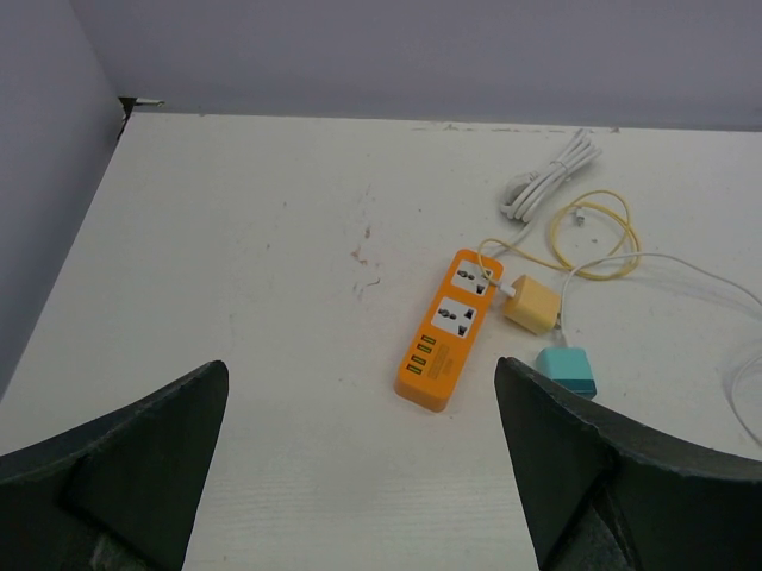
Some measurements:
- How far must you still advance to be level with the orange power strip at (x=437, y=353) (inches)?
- 5.6 inches
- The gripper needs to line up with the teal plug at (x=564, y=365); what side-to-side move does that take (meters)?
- right: 0.162 meters
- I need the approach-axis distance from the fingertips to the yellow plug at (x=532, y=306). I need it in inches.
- 7.5 inches
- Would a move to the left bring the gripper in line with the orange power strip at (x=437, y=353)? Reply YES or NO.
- NO
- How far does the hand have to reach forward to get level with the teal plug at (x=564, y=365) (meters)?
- 0.136 meters
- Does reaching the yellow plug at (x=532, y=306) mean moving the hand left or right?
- right
